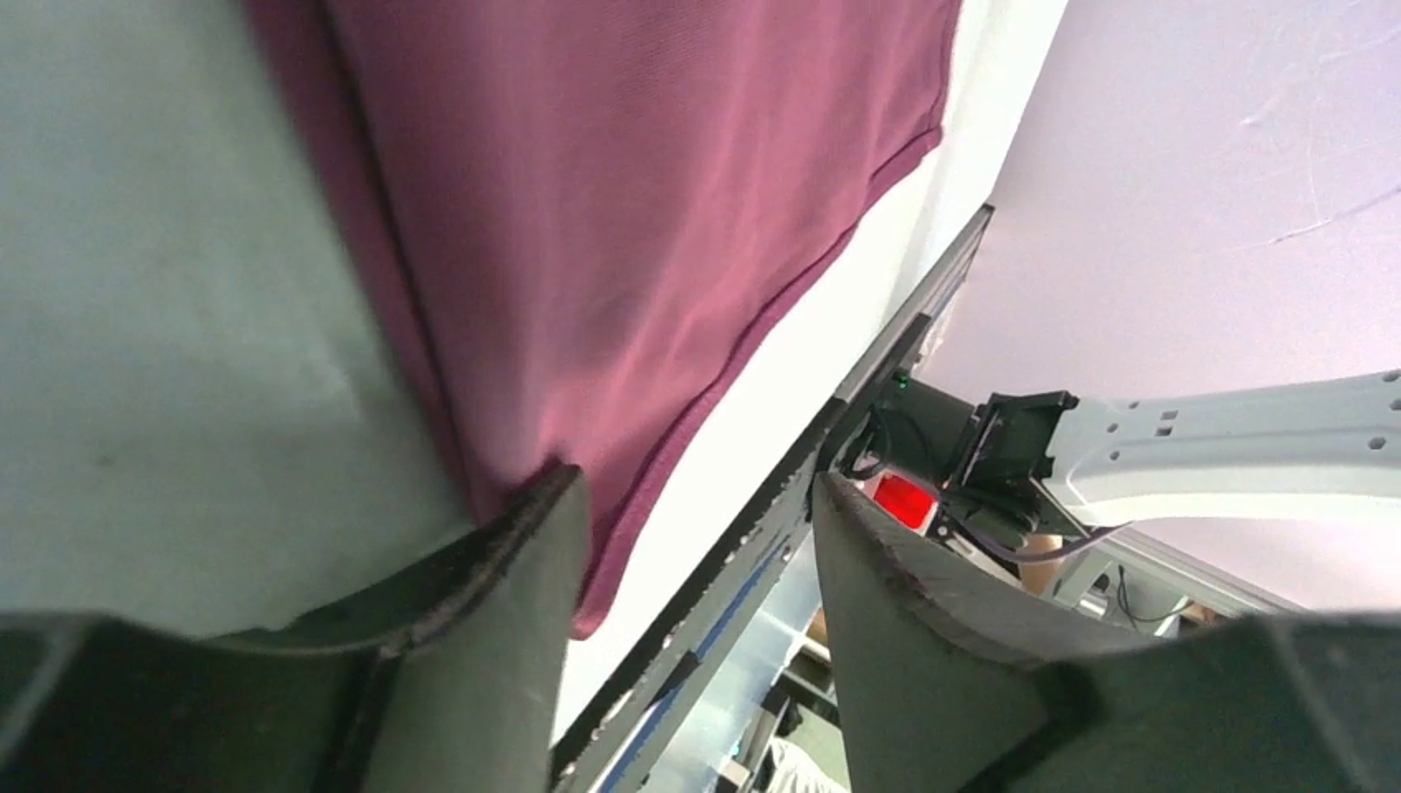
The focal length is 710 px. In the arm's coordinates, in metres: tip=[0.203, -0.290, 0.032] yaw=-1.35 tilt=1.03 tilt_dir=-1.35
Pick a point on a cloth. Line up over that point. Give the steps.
Cloth: at (605, 164)
Where the gripper would land: (606, 438)
Error right in the picture ~ 0.012 m
Error up in the picture ~ 0.062 m
Picture right, in the arm's axes = (cos(yaw), sin(yaw)) = (cos(-1.35), sin(-1.35)) = (0.219, -0.976)
Picture up, in the arm's axes = (-sin(yaw), cos(yaw)) = (0.976, 0.219)
Move = error right * picture right + error up * picture up = 0.012 * (0.219, -0.976) + 0.062 * (0.976, 0.219) = (0.063, 0.002) m
New position = tip + move = (0.203, -0.290) + (0.063, 0.002) = (0.266, -0.288) m
Distance to move = sqrt(0.063**2 + 0.002**2) = 0.063 m
Lined up to begin with (within 0.02 m)? 0.063 >= 0.02, so no
